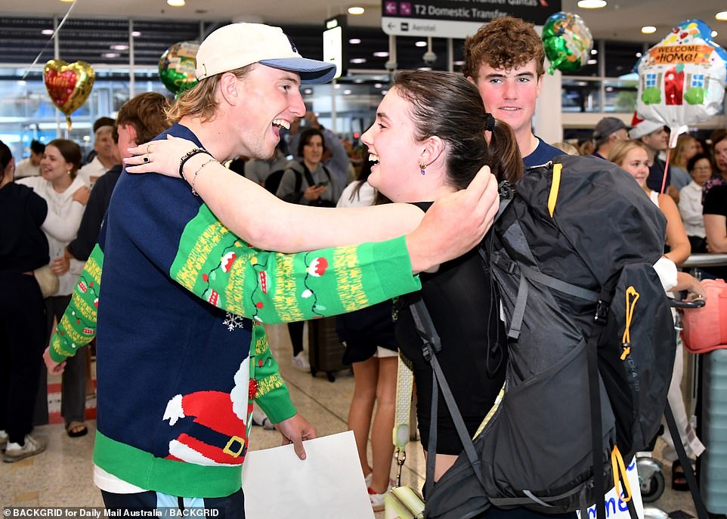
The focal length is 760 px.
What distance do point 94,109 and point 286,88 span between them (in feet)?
41.2

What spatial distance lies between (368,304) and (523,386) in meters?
0.35

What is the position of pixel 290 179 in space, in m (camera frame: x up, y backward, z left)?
(0.71, -6.76, 0.65)

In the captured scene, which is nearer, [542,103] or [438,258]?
[438,258]

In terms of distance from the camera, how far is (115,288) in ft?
5.11

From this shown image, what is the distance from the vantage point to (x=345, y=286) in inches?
51.8

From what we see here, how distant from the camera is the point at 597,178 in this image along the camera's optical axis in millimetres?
1479

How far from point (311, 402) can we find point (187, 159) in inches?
164

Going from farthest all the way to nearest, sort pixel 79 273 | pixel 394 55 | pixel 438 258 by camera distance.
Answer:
pixel 394 55 > pixel 79 273 > pixel 438 258

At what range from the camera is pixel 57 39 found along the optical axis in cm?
1288

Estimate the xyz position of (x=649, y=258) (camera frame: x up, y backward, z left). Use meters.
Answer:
(0.00, -1.45, -0.54)

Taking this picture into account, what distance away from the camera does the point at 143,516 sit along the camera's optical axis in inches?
60.4

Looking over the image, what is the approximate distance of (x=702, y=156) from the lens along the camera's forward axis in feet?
24.6

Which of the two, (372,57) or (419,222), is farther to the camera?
(372,57)

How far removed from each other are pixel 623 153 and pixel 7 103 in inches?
460

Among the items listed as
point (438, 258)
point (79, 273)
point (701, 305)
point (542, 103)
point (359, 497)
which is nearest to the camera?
point (438, 258)

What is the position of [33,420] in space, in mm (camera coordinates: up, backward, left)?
(-1084, -5145, 2221)

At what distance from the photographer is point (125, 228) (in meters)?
1.49

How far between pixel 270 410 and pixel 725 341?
1989 mm

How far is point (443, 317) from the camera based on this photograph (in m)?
1.53

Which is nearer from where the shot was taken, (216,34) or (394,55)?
(216,34)

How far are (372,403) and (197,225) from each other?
2656 millimetres

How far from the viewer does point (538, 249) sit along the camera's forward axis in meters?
1.47
